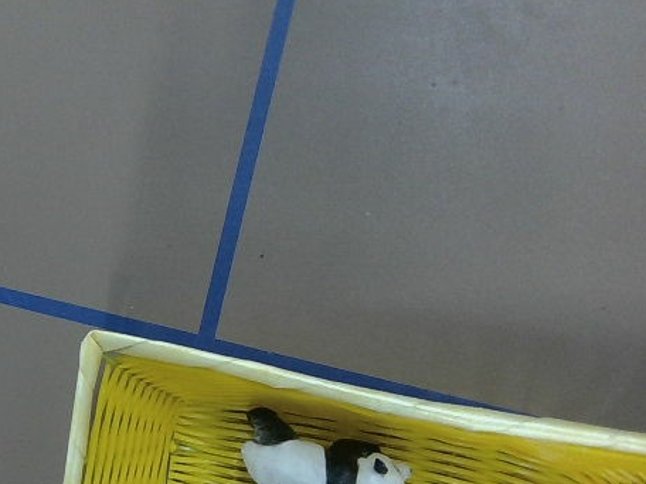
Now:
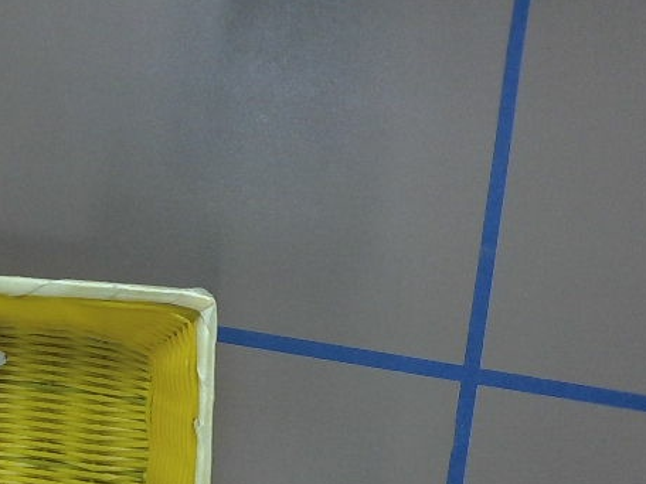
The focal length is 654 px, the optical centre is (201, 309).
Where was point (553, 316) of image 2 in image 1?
out of view
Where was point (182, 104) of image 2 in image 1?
[633, 162]
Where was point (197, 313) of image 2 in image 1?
out of view
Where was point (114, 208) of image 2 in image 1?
[534, 292]
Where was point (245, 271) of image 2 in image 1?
out of view
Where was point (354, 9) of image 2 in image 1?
out of view
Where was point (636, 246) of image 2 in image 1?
out of view
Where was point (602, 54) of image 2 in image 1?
out of view
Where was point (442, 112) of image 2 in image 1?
out of view
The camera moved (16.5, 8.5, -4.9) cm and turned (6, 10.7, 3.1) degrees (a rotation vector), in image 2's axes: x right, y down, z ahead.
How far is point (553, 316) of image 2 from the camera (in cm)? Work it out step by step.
In image 1: out of view, so can't triangulate
Depth by eye ≈ 40.8 cm
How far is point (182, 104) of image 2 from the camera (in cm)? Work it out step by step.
In image 1: (633, 162)
Lens distortion: small
Without the rotation = (633, 162) rotated by (-6, -10.7, -3.1) degrees = (464, 226)
Disparity in x = 464 - 182 = 282 px
Pixels from centre = 464 - 201 = 263 px
Depth = (focal length · move right - pixels from centre · move ahead) / disparity = (654 · 16.5 - 263 · (-4.9)) / 282 = (10791 - (-1288.7)) / 282 = 12079.7 / 282 = 42.8 cm
